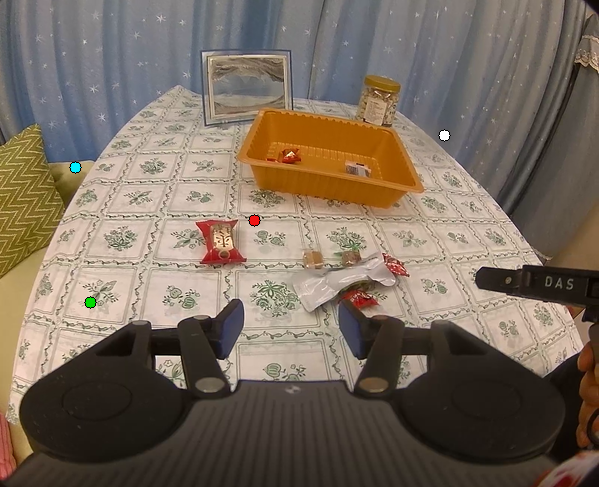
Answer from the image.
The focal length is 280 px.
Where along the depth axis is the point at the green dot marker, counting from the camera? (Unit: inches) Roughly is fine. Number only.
10

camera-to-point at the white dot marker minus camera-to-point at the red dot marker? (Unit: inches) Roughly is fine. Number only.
24

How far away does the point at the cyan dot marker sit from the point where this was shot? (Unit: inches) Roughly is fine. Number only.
29

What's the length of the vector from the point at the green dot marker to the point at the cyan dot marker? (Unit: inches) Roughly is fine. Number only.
30

